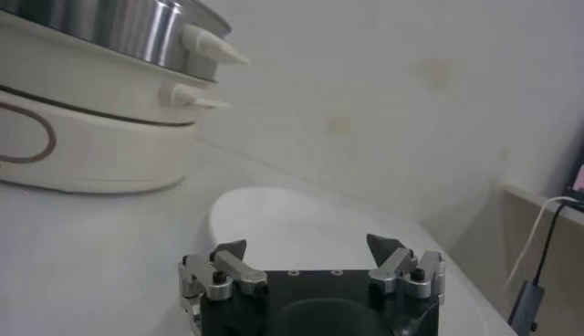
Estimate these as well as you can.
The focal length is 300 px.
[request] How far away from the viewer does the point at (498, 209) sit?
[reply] The point at (498, 209) sits about 68.6 centimetres away.
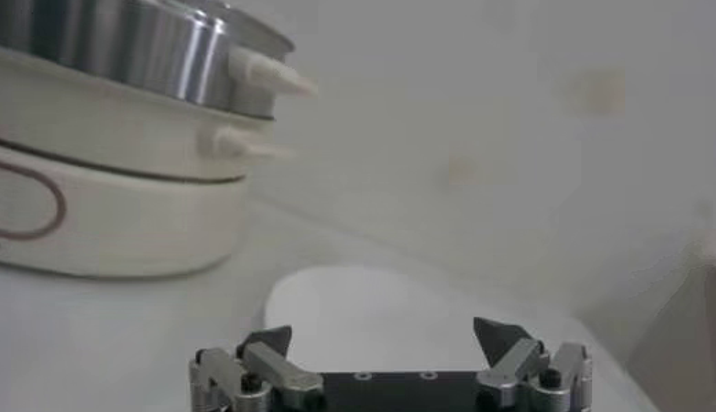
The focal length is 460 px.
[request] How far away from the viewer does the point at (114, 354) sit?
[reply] The point at (114, 354) sits about 27.5 centimetres away.
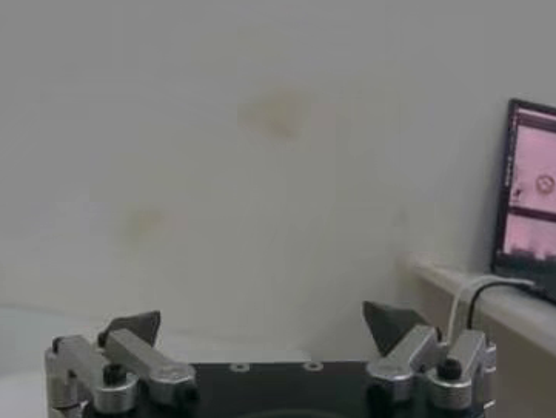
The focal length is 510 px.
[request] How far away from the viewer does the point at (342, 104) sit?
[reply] The point at (342, 104) sits about 71.2 centimetres away.
